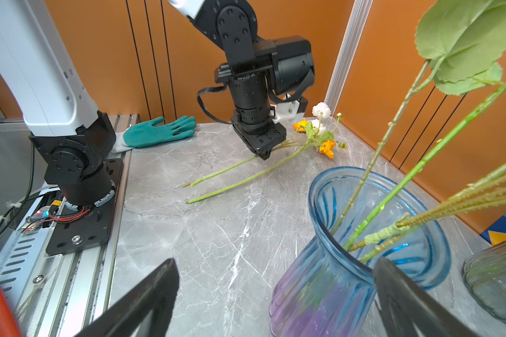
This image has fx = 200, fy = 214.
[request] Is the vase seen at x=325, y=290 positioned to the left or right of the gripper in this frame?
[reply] right
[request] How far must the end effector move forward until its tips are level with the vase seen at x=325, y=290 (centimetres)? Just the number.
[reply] 4.1
